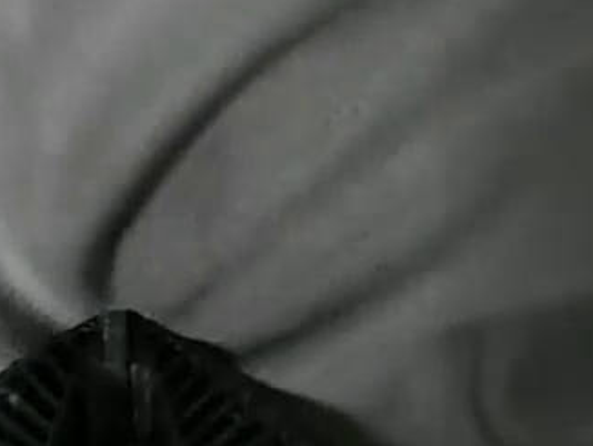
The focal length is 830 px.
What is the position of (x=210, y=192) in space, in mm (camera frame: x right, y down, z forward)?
(-12, -4, 117)

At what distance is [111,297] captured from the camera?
121mm

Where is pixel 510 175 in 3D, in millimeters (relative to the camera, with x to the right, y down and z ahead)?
(29, -7, 121)

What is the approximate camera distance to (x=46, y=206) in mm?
113

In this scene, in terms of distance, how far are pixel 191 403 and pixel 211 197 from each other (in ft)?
0.094

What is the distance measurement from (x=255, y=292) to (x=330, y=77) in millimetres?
33

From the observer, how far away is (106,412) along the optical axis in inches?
4.68

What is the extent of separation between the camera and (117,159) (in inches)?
4.41

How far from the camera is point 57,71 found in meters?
0.108

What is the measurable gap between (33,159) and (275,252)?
37mm

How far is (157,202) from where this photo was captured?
0.117 metres

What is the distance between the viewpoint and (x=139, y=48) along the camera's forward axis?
0.353ft

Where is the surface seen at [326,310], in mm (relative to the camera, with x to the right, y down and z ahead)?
(4, 13, 125)

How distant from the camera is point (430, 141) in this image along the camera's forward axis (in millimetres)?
118

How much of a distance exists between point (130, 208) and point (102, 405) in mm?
29

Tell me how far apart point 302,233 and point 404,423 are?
0.034 m

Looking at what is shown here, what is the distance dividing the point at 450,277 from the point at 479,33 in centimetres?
3.4

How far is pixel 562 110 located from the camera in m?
0.119
